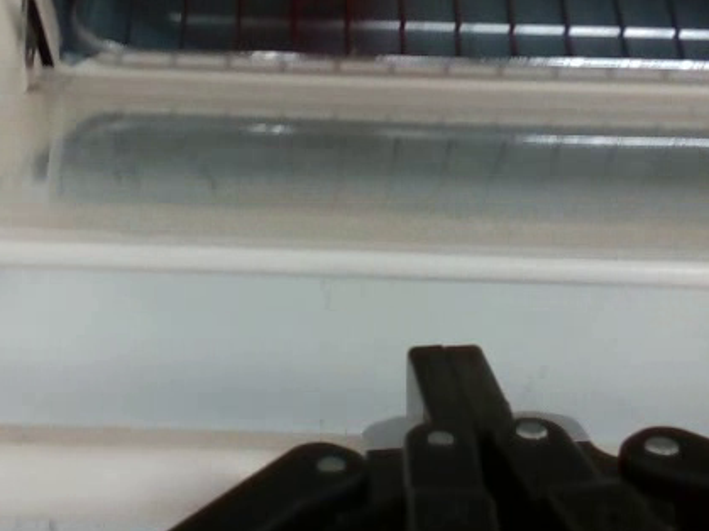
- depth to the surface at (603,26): 0.496 m
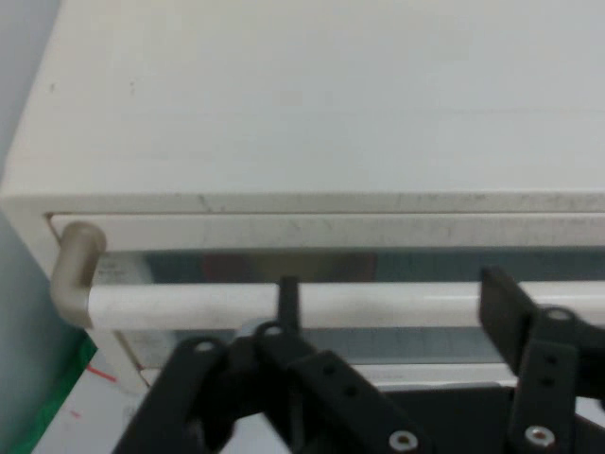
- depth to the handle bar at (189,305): 0.265 m
